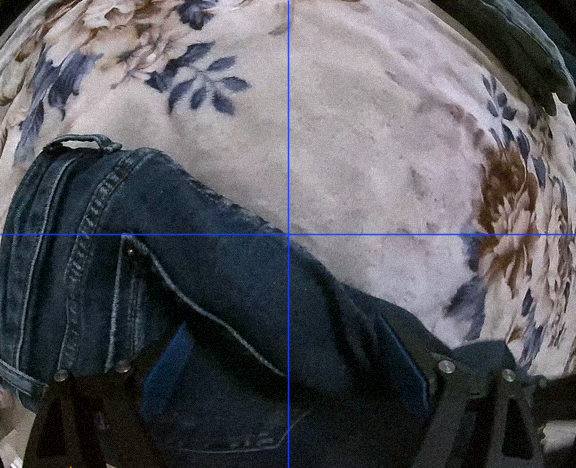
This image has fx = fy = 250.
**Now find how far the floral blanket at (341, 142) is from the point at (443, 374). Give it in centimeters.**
12.4 centimeters

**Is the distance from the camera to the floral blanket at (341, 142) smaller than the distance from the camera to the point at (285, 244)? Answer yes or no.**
No

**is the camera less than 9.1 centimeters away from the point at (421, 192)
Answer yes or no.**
No

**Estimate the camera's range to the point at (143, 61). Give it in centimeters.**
12.0 centimeters

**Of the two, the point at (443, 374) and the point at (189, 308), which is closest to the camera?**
The point at (443, 374)

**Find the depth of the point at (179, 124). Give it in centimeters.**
12.2 centimeters

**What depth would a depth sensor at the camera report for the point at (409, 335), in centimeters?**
8.4 centimeters

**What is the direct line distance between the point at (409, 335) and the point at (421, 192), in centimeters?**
9.5 centimeters

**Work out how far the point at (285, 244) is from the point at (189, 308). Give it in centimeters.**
4.9 centimeters

